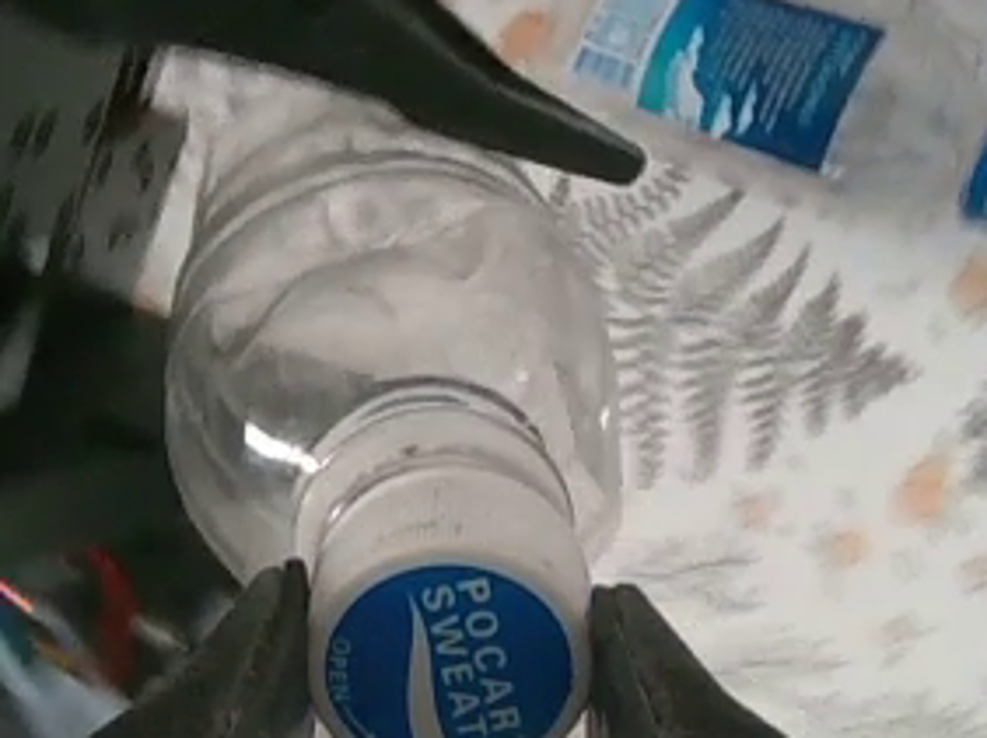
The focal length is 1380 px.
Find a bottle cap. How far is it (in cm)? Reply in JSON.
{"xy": [449, 561], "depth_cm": 13.1}
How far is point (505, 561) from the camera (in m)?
0.13
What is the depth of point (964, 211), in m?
0.35
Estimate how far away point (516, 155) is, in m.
0.23
